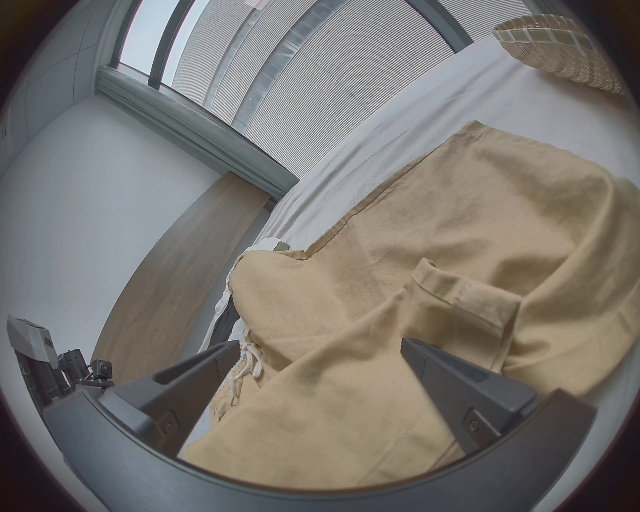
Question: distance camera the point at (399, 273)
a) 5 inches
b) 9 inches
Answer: a

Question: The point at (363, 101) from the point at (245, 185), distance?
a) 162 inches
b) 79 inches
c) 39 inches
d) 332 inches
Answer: c

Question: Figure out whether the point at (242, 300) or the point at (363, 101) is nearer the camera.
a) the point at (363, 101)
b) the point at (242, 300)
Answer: b

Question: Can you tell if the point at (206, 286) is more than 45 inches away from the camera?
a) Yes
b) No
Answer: b

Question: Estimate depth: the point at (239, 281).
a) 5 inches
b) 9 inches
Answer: b

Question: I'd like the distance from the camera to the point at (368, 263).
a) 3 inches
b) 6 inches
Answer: b

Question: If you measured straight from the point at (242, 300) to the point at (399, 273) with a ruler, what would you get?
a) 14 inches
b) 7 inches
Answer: b

